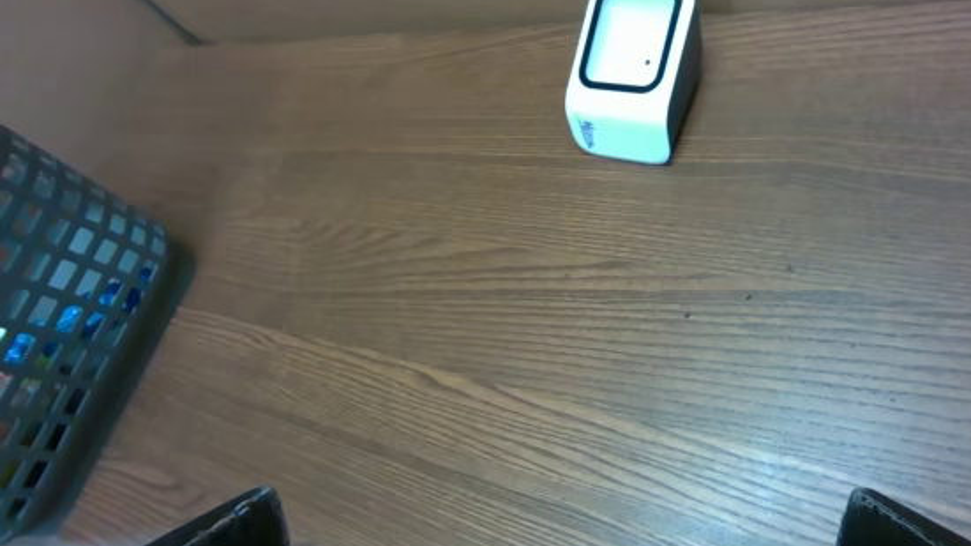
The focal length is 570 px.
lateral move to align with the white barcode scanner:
6 cm to the right
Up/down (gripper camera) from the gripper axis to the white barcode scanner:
up
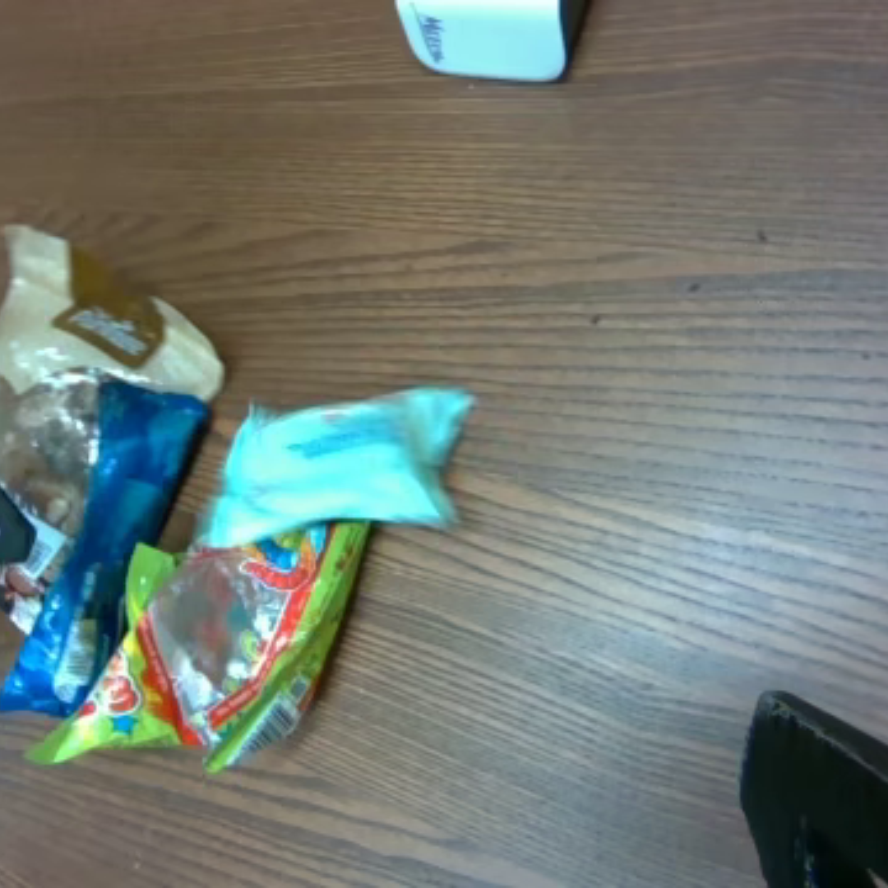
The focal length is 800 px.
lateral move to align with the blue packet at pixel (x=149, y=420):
12 cm to the left
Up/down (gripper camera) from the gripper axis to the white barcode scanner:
up
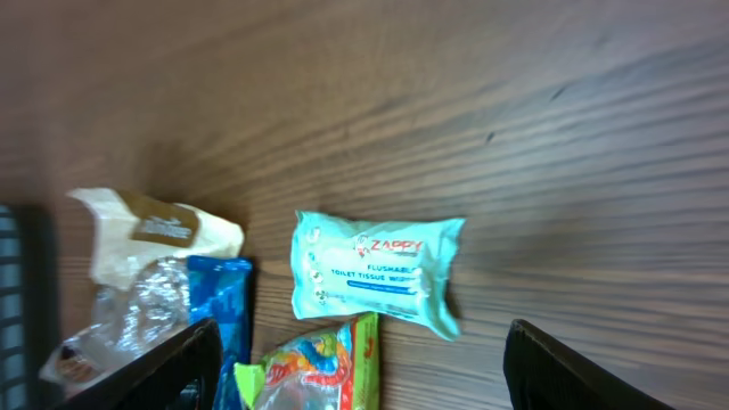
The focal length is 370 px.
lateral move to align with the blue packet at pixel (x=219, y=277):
12 cm to the left
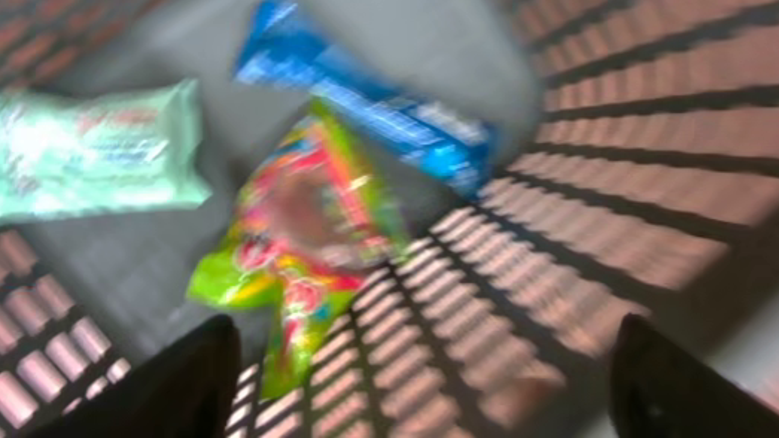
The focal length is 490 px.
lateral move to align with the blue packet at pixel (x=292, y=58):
9 cm to the left
